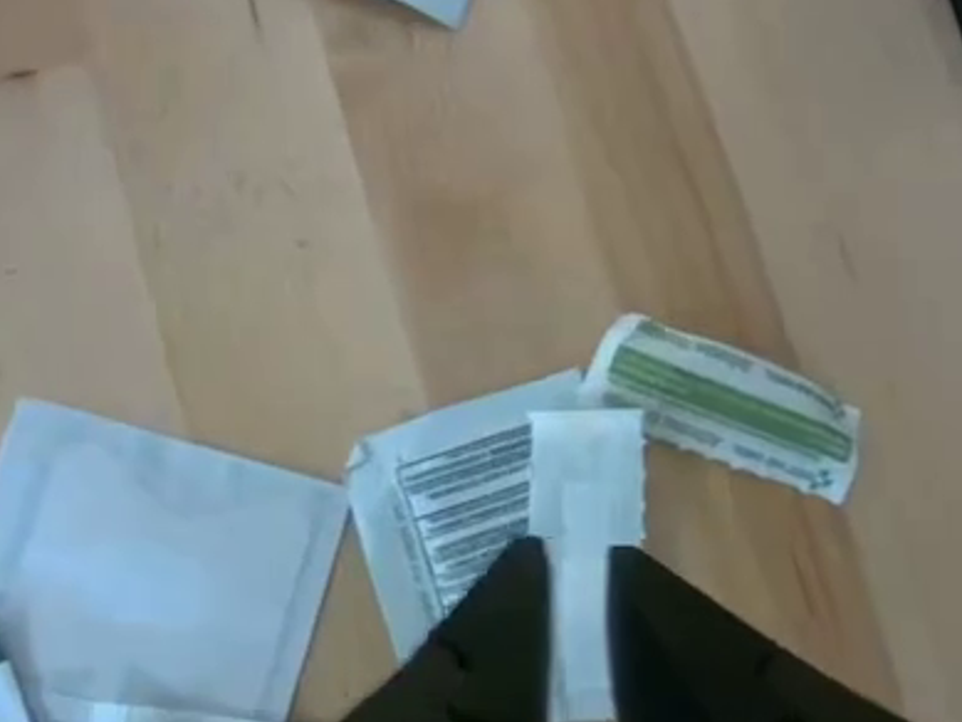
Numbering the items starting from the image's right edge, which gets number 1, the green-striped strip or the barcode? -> The green-striped strip
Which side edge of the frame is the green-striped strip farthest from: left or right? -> Left
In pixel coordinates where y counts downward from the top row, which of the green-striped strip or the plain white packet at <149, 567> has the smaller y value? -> The green-striped strip
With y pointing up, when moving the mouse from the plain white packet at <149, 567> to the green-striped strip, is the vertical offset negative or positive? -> Positive
